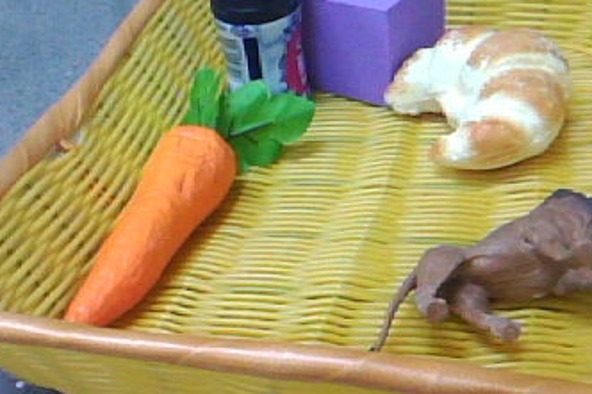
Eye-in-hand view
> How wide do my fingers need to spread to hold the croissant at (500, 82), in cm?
9.5 cm.
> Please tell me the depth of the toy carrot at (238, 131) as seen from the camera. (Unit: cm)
45.0 cm.
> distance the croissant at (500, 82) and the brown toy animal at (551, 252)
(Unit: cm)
12.7 cm.
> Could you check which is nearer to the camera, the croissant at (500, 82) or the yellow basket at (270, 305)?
The yellow basket.
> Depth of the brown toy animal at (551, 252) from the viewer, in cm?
33.3 cm.
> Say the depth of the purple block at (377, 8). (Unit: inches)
18.1 in.
